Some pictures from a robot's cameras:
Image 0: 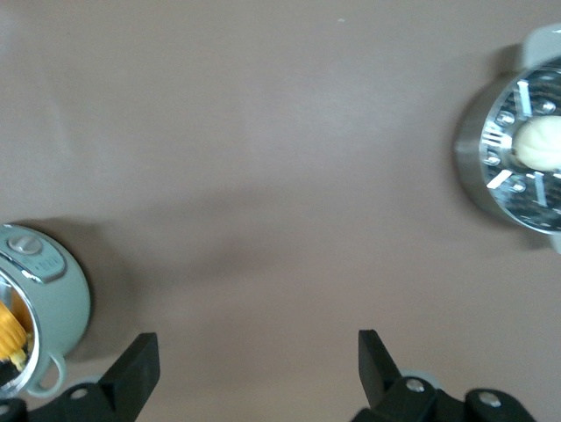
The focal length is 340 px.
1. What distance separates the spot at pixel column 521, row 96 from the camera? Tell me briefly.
About 497 millimeters from the camera.
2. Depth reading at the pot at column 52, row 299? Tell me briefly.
Roughly 469 millimeters from the viewpoint.
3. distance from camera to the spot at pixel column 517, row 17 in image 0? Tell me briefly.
Roughly 481 millimeters from the viewpoint.
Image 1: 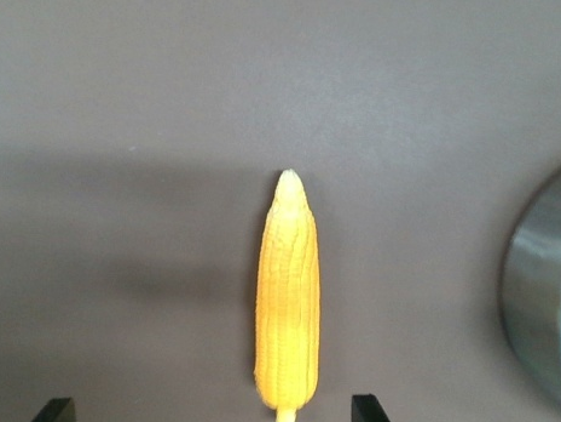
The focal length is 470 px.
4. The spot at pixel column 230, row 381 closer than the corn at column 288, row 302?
no
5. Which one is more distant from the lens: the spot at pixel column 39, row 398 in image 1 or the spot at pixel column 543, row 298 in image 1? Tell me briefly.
The spot at pixel column 39, row 398 in image 1 is more distant.
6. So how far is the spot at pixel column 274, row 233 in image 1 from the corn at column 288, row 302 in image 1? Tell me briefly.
roughly 49 millimeters
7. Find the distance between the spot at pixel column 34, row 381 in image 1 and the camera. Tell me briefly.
Close to 377 millimeters.
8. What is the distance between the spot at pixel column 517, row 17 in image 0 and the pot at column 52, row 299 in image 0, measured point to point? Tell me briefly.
Best guess: 767 millimeters.
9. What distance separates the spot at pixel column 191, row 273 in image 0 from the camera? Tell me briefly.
Close to 564 millimeters.
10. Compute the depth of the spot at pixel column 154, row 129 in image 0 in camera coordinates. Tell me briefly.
523 millimeters.
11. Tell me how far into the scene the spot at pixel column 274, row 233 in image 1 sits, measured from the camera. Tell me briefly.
About 326 millimeters.
